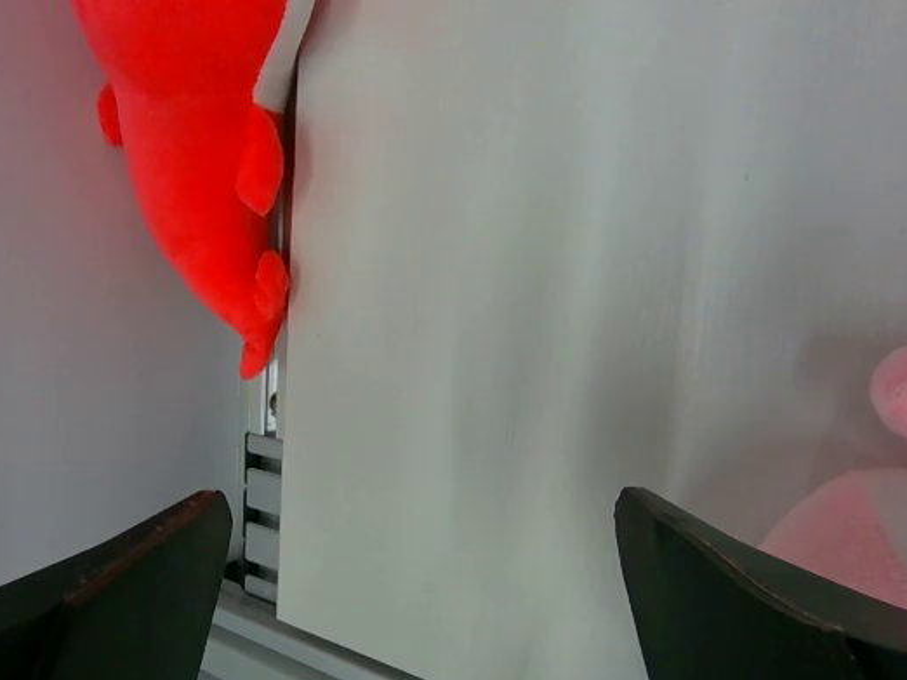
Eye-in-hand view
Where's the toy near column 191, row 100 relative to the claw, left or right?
Easy: left.

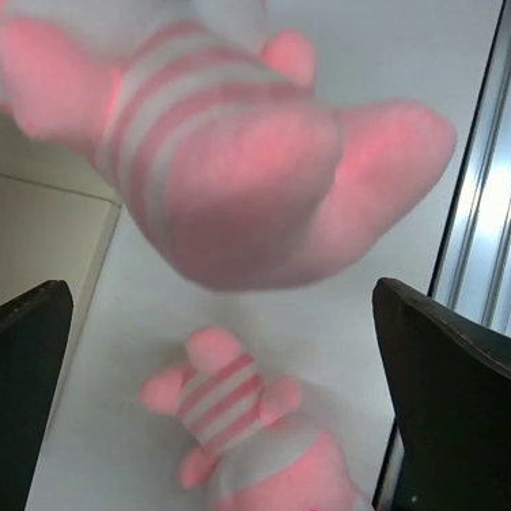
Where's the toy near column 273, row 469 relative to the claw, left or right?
Easy: right.

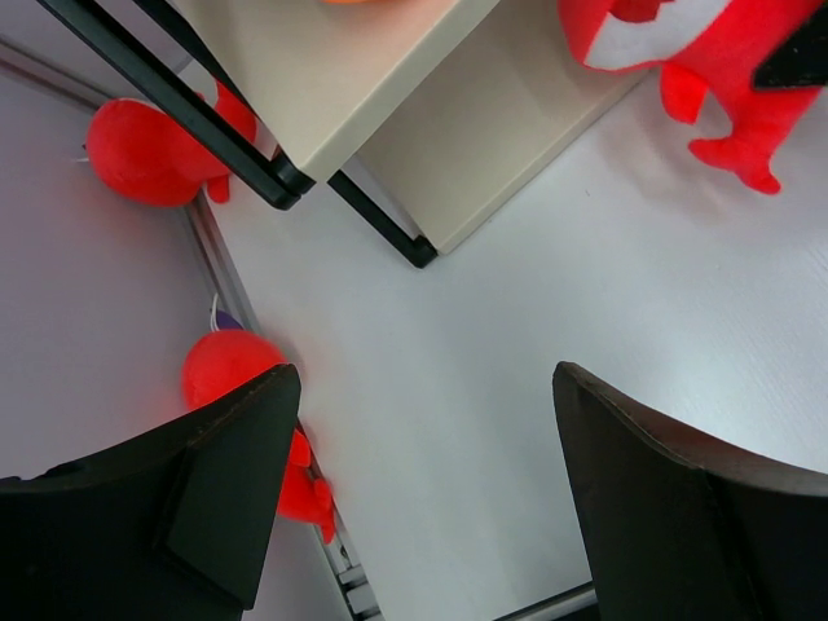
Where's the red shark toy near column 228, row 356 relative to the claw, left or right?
Easy: left.

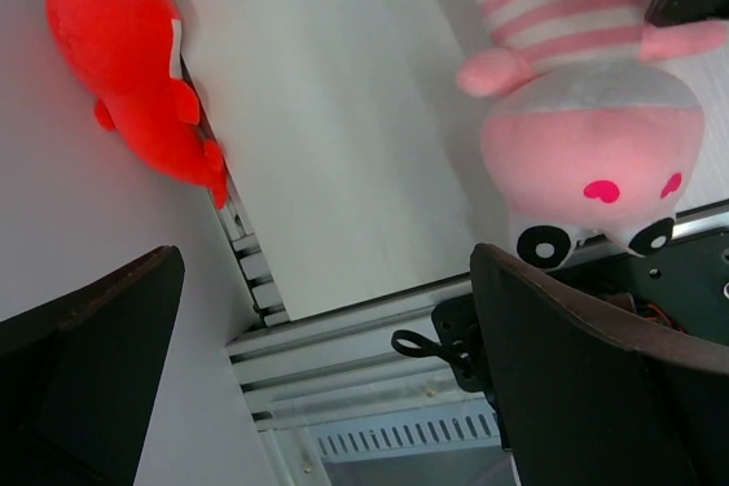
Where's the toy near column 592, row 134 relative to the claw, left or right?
Easy: right.

